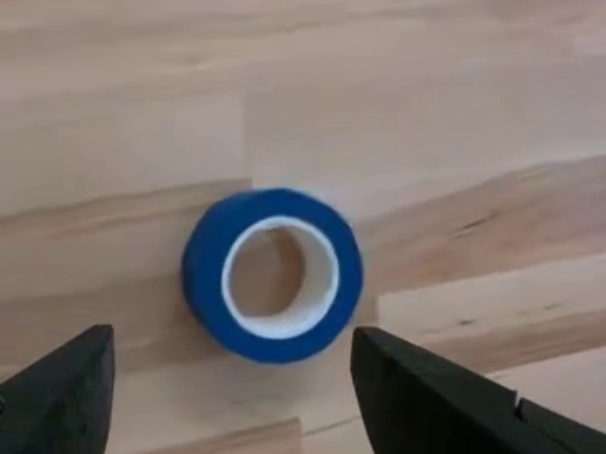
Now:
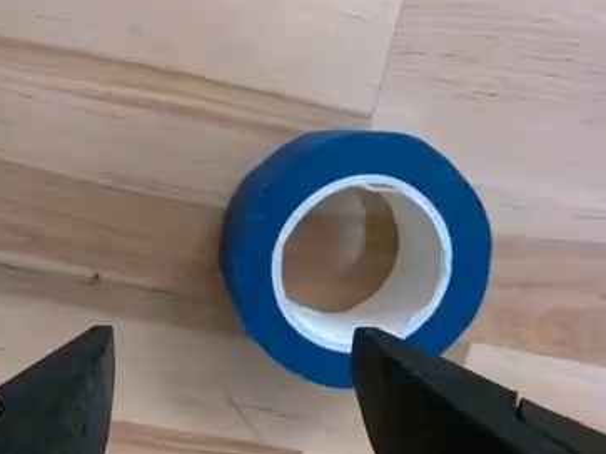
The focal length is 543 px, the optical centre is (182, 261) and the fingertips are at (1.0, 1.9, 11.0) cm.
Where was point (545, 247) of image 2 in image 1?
[396, 216]
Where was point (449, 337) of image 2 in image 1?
[354, 300]
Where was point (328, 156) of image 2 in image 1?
[233, 218]
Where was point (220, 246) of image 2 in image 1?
[185, 298]
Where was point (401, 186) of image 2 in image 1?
[287, 219]
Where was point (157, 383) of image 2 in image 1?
[180, 409]
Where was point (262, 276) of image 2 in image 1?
[221, 307]
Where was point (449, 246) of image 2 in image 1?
[330, 245]
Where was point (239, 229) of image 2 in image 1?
[194, 282]
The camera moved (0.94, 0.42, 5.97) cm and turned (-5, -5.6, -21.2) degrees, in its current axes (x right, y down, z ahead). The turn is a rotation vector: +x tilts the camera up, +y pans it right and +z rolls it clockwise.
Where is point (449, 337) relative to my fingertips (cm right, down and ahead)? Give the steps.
In image 1: (354, 300)
Lens distortion: small
With the camera's turn undone = (354, 300) rotated by (5, 5.6, 21.2) degrees = (394, 325)
Disparity in x = 394 - 449 = -55 px
Pixels from centre = 394 - 182 = 212 px
Depth = (focal length · move right - pixels from centre · move ahead) / disparity = (543 · 0.94 - 212 · 5.97) / (-55) = (510.42 - 1265.64) / (-55) = -755.22 / (-55) = 13.7 cm
Right of the camera = (x - centre x) · depth / focal length = (449 - 182) · 13.7 / 543 = 6.7 cm
Down from the camera = (y - centre y) · depth / focal length = (337 - 261) · 13.7 / 543 = 1.9 cm
Offset = (right, down, depth) - fingertips = (6.7, 1.9, 13.7) - (1.0, 1.9, 11.0) = (5.7, 0.0, 2.7) cm
Is that point where the fingertips would close? no
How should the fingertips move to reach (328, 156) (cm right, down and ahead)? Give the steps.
In image 1: (233, 218)
Lens distortion: small
With the camera's turn undone = (233, 218) rotated by (5, 5.6, 21.2) degrees = (308, 202)
Disparity in y = 202 - 156 = 46 px
Pixels from centre = 202 - 261 = -59 px
Depth = (focal length · move down - pixels from centre · move ahead) / disparity = (543 · 0.42 - (-59) · 5.97) / 46 = (228.06 - (-352.23)) / 46 = 580.29 / 46 = 12.6 cm
Right of the camera = (x - centre x) · depth / focal length = (328 - 182) · 12.6 / 543 = 3.4 cm
Down from the camera = (y - centre y) · depth / focal length = (156 - 261) · 12.6 / 543 = -2.4 cm
Offset = (right, down, depth) - fingertips = (3.4, -2.4, 12.6) - (1.0, 1.9, 11.0) = (2.4, -4.3, 1.6) cm
Is that point where the fingertips would close? no
